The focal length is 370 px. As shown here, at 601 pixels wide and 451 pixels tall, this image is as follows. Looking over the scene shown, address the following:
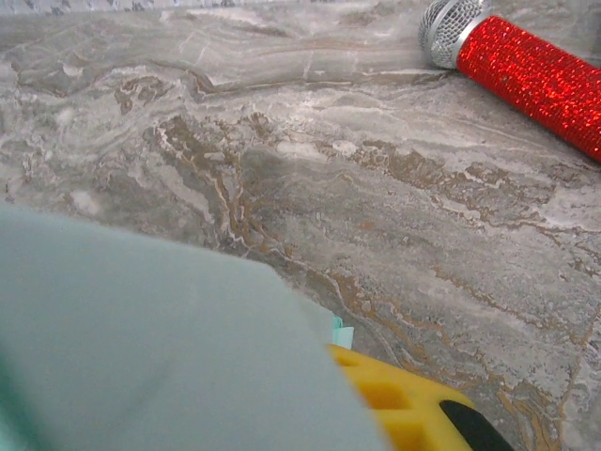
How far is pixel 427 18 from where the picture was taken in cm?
25.7

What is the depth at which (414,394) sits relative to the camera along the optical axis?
6.9cm

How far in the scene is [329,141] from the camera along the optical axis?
0.849 ft

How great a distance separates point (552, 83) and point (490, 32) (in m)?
0.052

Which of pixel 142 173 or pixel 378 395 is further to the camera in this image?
pixel 142 173

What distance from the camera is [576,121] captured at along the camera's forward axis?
0.210 metres

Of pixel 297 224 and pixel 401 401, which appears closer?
pixel 401 401

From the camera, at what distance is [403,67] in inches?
11.46

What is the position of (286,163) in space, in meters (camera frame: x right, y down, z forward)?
(-0.010, -0.043, 0.253)

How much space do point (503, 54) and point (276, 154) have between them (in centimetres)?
15.9

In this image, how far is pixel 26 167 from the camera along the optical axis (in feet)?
0.945

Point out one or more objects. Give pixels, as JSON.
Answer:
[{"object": "card", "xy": [141, 348]}]

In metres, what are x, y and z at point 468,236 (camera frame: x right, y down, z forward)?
(0.094, 0.006, 0.206)

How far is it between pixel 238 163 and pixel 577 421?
0.231 meters

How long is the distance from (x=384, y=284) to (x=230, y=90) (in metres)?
0.207

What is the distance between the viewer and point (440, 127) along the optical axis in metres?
0.252

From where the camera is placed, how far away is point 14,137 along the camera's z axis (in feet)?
1.021

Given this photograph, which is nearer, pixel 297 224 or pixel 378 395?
pixel 378 395
